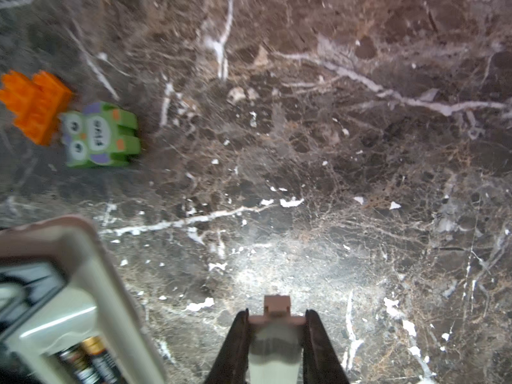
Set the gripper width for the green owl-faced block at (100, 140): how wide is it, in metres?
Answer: 0.069
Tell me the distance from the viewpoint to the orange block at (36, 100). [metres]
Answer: 0.214
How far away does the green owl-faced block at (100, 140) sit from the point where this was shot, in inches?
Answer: 7.9
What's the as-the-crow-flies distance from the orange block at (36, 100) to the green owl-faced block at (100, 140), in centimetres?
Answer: 8.6
